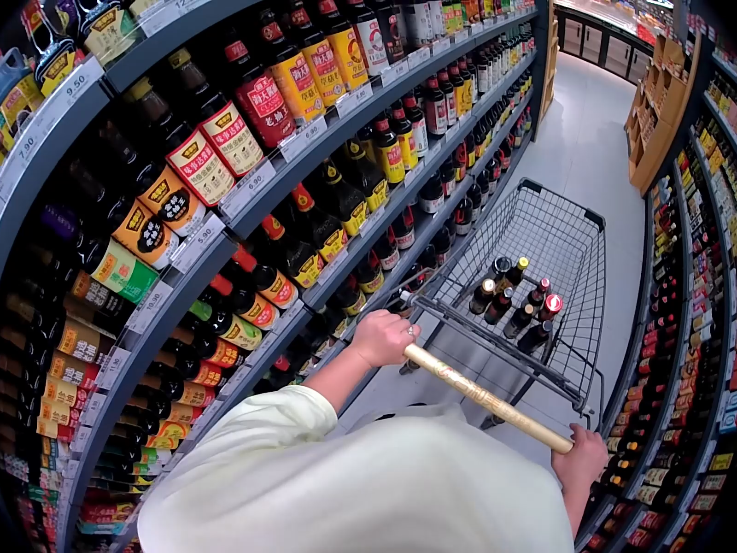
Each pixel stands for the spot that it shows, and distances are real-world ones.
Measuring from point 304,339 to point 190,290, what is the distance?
1.578ft

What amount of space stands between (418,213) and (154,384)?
1073 millimetres

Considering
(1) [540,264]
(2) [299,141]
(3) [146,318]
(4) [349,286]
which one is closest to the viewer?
(3) [146,318]

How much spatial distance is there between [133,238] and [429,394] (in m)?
1.334

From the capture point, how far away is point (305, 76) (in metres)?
0.356

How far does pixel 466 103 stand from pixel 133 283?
1.088 metres

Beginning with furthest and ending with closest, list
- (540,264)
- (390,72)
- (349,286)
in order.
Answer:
(540,264), (349,286), (390,72)

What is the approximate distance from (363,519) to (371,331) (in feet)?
1.082

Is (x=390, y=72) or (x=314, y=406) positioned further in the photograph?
(x=390, y=72)

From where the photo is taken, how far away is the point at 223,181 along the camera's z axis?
1.192ft

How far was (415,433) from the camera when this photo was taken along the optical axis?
0.228 meters

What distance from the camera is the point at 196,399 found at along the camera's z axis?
1.734 ft

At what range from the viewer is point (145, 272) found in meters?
0.322

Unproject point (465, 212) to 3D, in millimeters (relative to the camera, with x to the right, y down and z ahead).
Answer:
(498, -325, 1367)

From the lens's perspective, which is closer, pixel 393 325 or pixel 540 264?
pixel 393 325

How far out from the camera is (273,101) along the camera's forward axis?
1.146 feet

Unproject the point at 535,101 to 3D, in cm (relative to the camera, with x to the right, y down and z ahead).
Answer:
(144.2, -148.9, 175.4)

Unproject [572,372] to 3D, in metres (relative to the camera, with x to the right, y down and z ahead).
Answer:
(0.541, 0.257, 0.572)

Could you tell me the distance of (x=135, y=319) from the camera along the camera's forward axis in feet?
1.037

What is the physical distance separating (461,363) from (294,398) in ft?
3.665

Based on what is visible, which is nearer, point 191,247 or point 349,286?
point 191,247

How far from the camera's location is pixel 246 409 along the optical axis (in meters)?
0.288

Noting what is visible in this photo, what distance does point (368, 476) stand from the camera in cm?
16.8
